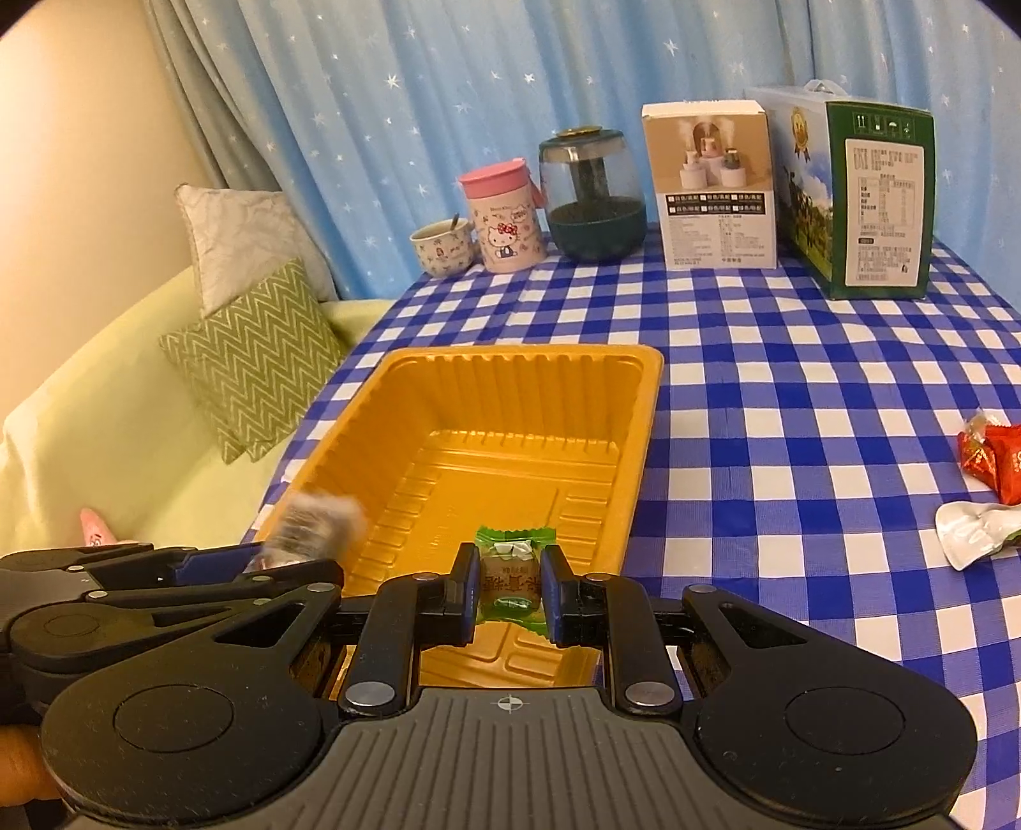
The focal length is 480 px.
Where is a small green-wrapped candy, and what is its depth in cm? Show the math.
Position in the image: (514, 578)
Endpoints: (507, 621), (516, 530)
Apparent size = √((516 − 507)² + (621 − 530)²) = 91 px
Actual size ≈ 2.7 cm
Depth = focal length × actual size / apparent size = 480 × 2.7 / 91 = 14.2 cm
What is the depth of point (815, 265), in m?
0.411
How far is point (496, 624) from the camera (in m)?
0.257
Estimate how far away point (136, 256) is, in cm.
101.0
